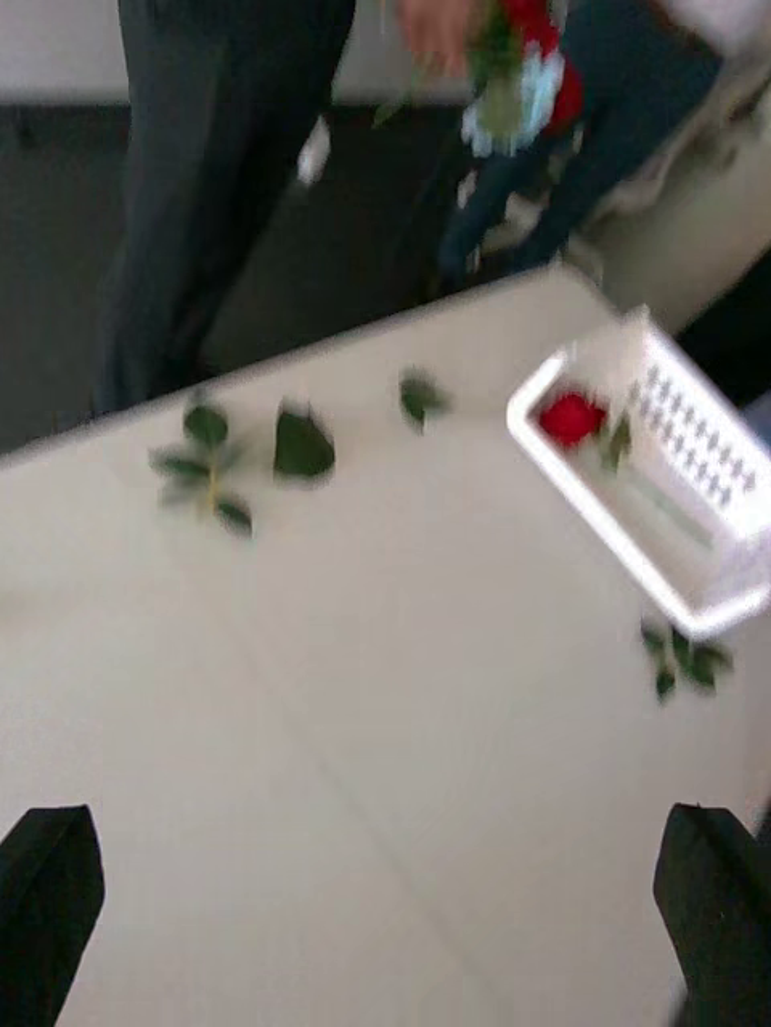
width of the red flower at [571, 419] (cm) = 6.7
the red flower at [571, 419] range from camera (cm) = 79.5
